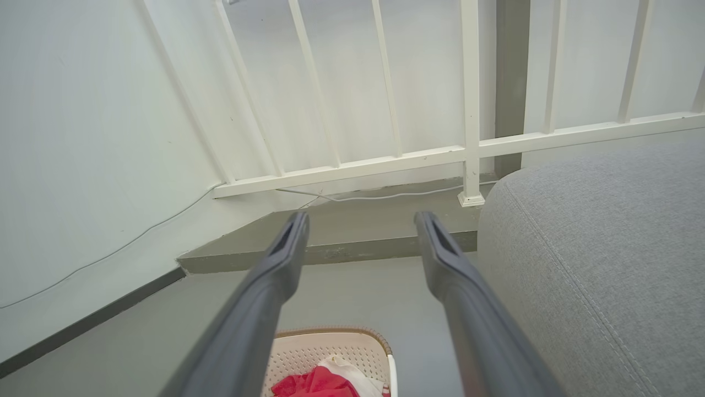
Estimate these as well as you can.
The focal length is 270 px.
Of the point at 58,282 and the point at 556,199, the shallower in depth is the point at 556,199.
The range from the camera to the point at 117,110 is 69 centimetres.
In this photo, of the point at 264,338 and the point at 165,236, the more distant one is the point at 165,236.
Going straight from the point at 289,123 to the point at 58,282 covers 82 centimetres.
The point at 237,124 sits 87 centimetres from the camera.
